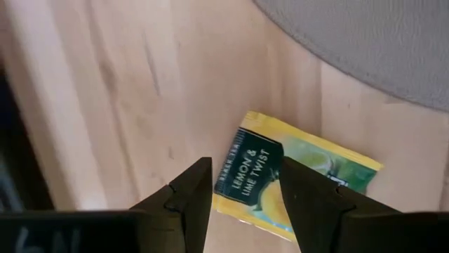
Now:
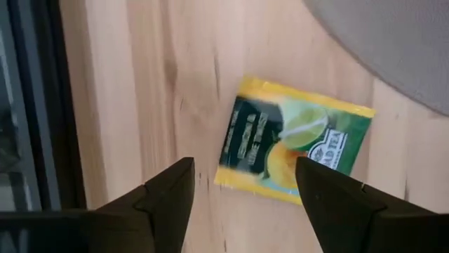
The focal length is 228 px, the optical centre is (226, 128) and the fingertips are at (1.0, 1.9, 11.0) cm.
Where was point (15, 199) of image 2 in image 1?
out of view
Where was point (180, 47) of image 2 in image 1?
[113, 50]
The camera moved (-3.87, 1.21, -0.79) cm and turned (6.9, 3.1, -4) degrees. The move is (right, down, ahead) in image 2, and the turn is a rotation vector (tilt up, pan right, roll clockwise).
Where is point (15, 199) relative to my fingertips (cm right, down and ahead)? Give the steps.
Same point in image 1: out of view, so can't triangulate
Depth by eye ≈ 13.9 cm
Right of the camera ≈ -13.0 cm
Down from the camera ≈ 4.4 cm
Offset = (right, down, depth) - fingertips = (-13.0, 4.4, 13.9) - (1.0, 1.9, 11.0) = (-14.0, 2.5, 2.9) cm
Between the fingers? no
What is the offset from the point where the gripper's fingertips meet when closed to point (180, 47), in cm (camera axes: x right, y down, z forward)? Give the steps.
Same point in image 1: (113, 50)
Lens distortion: small
Corrected for the turn = (113, 50) rotated by (-6.9, -3.1, 4) degrees = (106, 70)
Parallax in x = 106 - 180 = -74 px
Pixels from centre = 106 - 226 = -120 px
Depth = (focal length * move right - pixels from centre * move ahead) / parallax = (228 * (-3.87) - (-120) * (-0.79)) / (-74) = (-882.36 - 94.8) / (-74) = -977.16 / (-74) = 13.2 cm
Right of the camera = (x - centre x) * depth / focal length = (180 - 226) * 13.2 / 228 = -2.7 cm
Down from the camera = (y - centre y) * depth / focal length = (47 - 128) * 13.2 / 228 = -4.7 cm
Offset = (right, down, depth) - fingertips = (-2.7, -4.7, 13.2) - (1.0, 1.9, 11.0) = (-3.7, -6.6, 2.2) cm
Between the fingers? no
